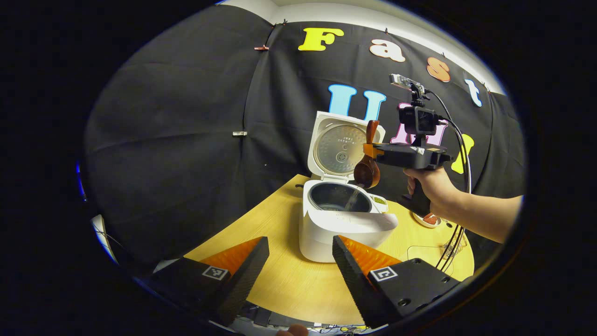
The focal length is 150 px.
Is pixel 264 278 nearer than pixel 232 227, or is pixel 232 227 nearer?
pixel 264 278

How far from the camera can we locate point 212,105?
61.6 centimetres

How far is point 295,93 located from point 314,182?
0.642 metres

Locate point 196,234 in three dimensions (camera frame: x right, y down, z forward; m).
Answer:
(-0.676, 0.454, 0.717)

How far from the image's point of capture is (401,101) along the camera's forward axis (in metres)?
0.613

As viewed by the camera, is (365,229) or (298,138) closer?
(365,229)

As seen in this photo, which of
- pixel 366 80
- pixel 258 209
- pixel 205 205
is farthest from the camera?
pixel 205 205

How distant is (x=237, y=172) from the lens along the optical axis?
3.171ft

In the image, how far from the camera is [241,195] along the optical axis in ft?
3.413

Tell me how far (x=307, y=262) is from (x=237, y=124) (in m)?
0.895

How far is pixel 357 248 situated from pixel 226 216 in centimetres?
108.3

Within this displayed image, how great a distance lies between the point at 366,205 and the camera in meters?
0.444

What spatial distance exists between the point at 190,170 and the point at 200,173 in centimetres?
7.3

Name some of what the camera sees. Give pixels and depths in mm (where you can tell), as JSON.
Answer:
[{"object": "worktop", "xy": [289, 280], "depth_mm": 262}, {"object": "wooden spoon", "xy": [367, 169]}]

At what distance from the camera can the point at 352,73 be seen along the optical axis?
639mm

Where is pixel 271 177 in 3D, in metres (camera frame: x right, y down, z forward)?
(-0.202, 0.041, 1.036)

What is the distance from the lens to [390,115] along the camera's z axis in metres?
0.671

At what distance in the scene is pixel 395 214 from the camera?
600 millimetres
